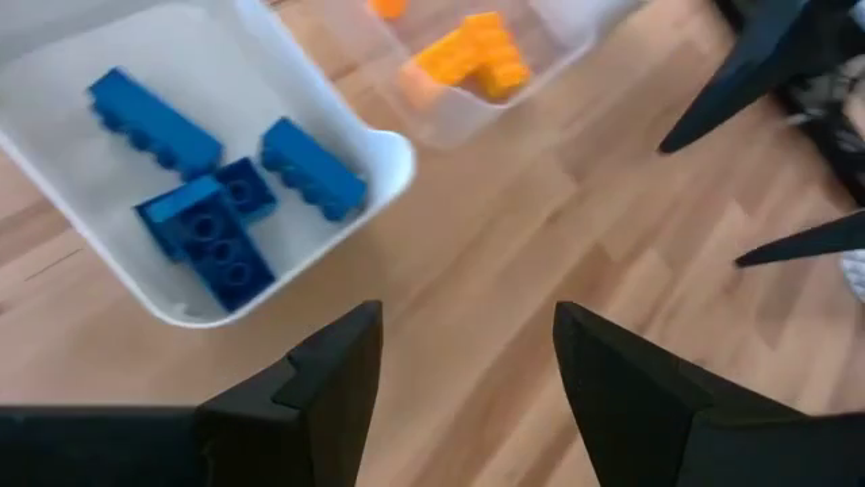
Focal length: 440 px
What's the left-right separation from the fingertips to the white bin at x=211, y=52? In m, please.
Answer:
Probably 0.150 m to the left.
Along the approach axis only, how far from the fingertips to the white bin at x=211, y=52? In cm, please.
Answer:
The white bin at x=211, y=52 is 19.8 cm ahead.
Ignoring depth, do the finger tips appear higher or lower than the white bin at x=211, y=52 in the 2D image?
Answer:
In the 2D image, the finger tips appear lower than the white bin at x=211, y=52.
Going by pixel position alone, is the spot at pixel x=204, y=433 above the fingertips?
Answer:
No.
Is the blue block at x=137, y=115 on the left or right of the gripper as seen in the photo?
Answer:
Left, no doubt.
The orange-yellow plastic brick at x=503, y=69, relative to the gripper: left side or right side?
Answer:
Pretty sure it's right.
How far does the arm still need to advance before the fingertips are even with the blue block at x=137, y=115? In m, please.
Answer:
Still 0.131 m.
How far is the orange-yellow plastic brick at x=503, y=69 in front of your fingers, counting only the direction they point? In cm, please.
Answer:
Approx. 26.6 cm.
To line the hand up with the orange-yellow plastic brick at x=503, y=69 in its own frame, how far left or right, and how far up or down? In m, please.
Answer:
It's 0.041 m to the right and 0.069 m up in the gripper's frame.
